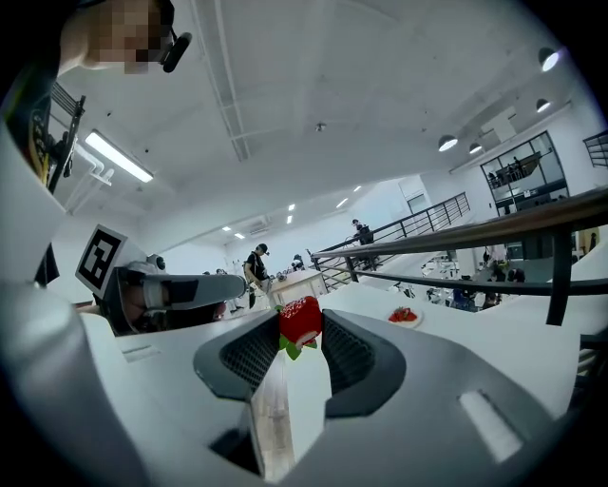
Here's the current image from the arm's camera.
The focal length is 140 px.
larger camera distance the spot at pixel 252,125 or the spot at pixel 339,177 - The spot at pixel 339,177
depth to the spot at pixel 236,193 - 2.77 meters
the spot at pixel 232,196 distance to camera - 2.75 meters
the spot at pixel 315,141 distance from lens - 2.98 meters
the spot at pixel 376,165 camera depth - 3.35 meters
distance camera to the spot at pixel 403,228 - 3.40 meters
